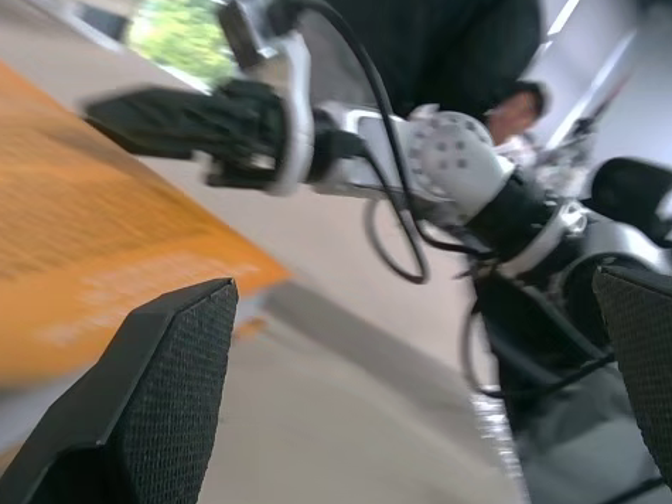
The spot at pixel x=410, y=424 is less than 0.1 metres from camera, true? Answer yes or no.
no
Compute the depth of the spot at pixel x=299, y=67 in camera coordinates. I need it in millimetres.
312 millimetres
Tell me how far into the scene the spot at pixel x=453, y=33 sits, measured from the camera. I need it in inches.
37.9 inches
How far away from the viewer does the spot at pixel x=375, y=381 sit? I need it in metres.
0.337 metres
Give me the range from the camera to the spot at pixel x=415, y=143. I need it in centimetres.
35.2 centimetres
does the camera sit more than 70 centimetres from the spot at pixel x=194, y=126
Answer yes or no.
no
